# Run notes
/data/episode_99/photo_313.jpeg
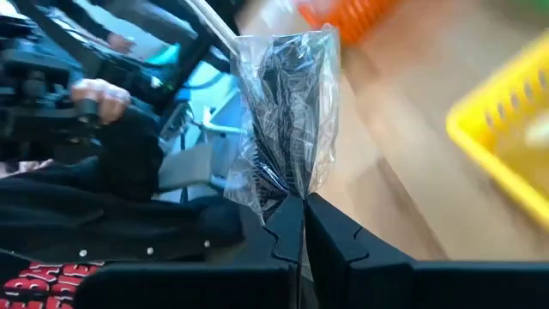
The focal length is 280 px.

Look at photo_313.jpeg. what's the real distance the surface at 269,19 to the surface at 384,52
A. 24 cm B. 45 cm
A. 24 cm
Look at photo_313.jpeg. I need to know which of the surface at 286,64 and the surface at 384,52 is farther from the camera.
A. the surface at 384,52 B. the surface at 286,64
A. the surface at 384,52
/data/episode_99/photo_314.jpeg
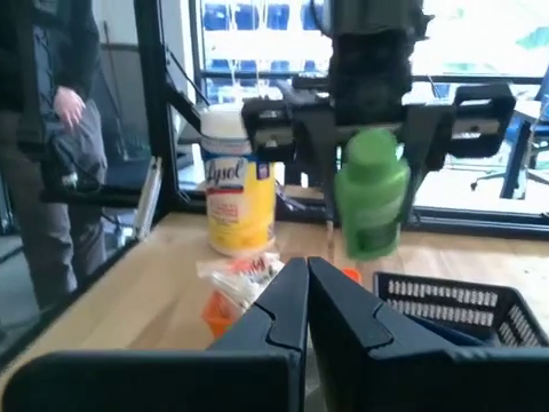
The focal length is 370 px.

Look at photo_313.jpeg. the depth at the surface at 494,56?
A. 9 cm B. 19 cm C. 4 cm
B. 19 cm
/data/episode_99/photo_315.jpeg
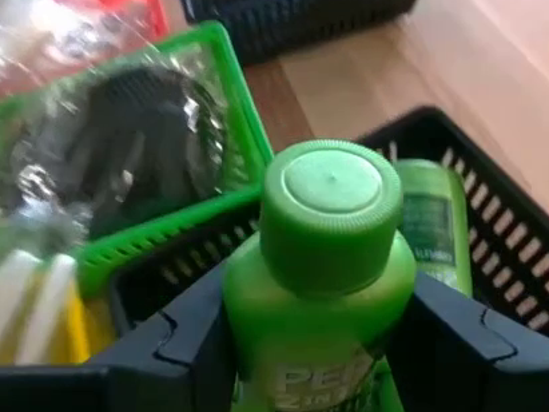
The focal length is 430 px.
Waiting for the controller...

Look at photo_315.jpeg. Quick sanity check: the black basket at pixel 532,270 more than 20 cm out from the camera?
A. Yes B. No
B. No
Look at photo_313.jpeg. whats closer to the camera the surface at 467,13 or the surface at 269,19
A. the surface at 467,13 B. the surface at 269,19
A. the surface at 467,13
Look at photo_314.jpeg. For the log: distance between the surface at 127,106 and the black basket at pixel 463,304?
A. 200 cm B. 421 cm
A. 200 cm
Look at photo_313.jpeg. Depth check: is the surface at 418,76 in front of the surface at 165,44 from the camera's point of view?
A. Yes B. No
A. Yes
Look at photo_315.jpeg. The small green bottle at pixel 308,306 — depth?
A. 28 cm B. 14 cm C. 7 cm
C. 7 cm
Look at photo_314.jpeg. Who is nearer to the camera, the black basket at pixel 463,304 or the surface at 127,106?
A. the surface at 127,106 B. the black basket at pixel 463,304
B. the black basket at pixel 463,304
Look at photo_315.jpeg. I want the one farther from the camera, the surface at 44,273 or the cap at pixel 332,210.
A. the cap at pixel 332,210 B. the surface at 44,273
B. the surface at 44,273
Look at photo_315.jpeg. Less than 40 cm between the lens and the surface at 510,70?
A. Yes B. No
A. Yes
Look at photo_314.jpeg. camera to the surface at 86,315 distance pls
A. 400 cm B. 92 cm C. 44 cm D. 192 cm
C. 44 cm
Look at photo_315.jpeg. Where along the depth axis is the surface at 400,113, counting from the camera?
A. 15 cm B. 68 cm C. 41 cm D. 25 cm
D. 25 cm
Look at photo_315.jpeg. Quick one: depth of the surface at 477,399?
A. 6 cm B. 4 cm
A. 6 cm
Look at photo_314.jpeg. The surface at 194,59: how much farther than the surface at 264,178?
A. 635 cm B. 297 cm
B. 297 cm
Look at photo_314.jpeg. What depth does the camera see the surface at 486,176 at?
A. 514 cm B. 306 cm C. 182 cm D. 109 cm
B. 306 cm
